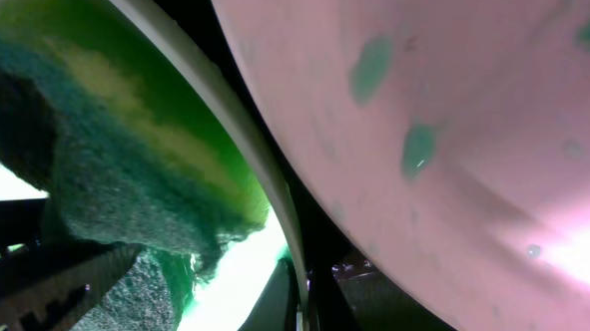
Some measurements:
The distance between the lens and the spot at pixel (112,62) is 83 millimetres.
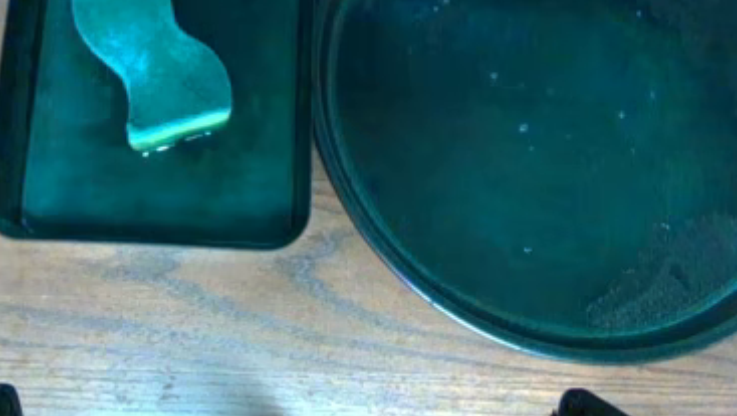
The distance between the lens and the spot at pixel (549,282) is 427 millimetres.
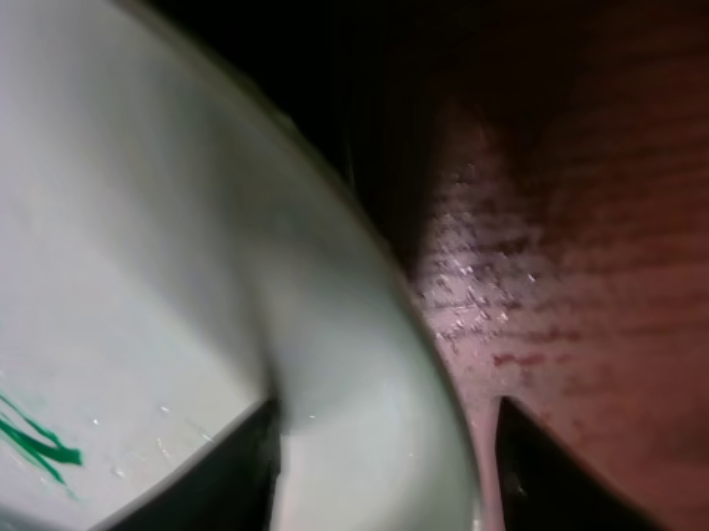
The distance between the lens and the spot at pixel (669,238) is 98 millimetres.
